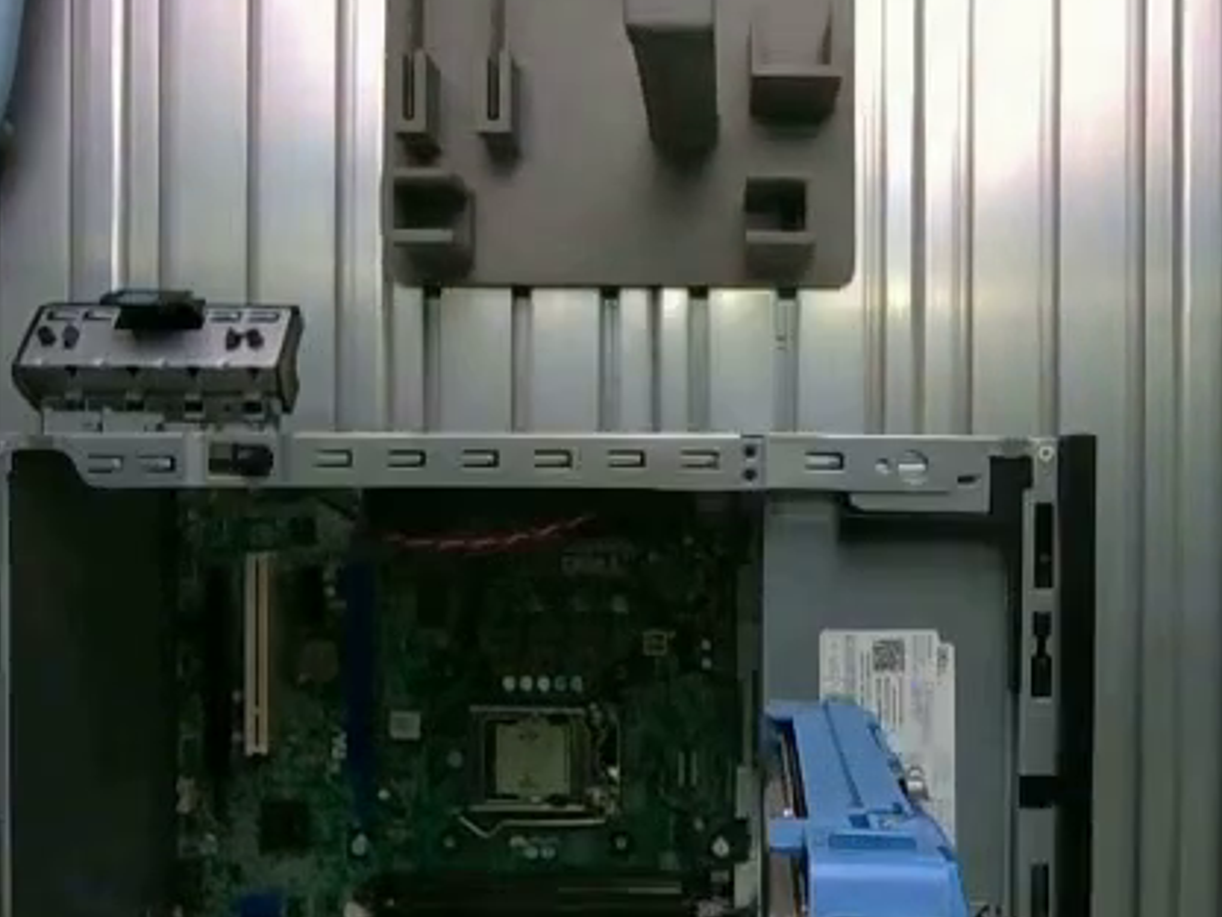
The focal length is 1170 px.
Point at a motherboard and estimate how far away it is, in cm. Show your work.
Location: (465, 706)
Opposite edges: (180, 761), (738, 769)
Size in pixels = √((738 − 180)² + (769 − 761)²) = 558 px
Real size ≈ 24.5 cm
Depth = focal length × real size ÷ size in pixels = 1170 × 24.5 ÷ 558 = 51.4 cm
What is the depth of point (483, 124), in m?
0.491
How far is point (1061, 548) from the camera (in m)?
0.356
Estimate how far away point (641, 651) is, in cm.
51.0
